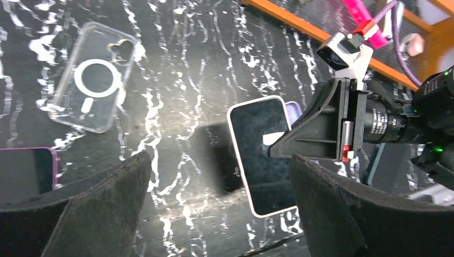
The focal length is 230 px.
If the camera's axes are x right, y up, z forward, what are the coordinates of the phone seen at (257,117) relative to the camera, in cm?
(4.4, 1.7, 29.2)
